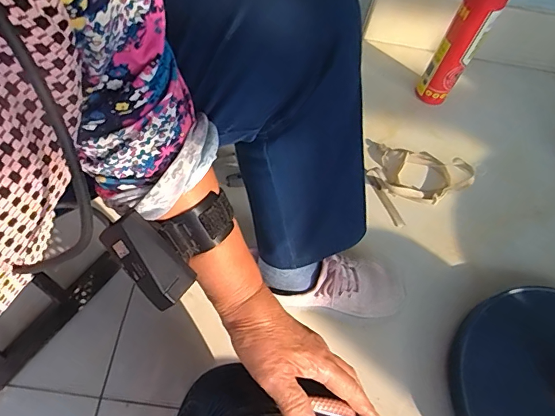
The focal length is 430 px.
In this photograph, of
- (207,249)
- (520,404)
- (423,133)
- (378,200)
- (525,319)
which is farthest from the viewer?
(423,133)

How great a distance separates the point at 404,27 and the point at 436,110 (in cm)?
19.8

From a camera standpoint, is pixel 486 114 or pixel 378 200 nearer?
pixel 378 200

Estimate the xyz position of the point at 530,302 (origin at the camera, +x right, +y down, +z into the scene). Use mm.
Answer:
(381, 142, 653)

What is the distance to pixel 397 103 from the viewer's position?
0.868m

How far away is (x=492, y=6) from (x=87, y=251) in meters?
0.719

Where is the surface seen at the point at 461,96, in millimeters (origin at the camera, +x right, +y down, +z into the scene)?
(370, -224, 874)

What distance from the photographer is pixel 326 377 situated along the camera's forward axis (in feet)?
1.166

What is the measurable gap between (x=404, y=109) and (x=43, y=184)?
769 mm

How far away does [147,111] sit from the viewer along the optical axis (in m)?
0.285

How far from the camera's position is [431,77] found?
0.825 metres

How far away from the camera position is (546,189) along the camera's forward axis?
774mm

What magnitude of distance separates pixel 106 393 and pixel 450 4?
0.887 metres

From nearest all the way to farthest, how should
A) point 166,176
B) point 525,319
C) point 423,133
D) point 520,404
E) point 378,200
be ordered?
point 166,176 → point 520,404 → point 525,319 → point 378,200 → point 423,133

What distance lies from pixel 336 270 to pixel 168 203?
0.326 metres

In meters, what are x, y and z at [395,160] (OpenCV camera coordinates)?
(0.214, -0.087, 0.785)

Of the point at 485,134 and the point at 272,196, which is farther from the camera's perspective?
the point at 485,134

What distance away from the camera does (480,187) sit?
30.59 inches

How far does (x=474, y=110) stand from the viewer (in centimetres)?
85.8

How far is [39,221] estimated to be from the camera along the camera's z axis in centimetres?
22.4

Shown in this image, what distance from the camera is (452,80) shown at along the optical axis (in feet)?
2.618

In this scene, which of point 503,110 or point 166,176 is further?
point 503,110

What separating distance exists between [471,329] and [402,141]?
0.351 meters
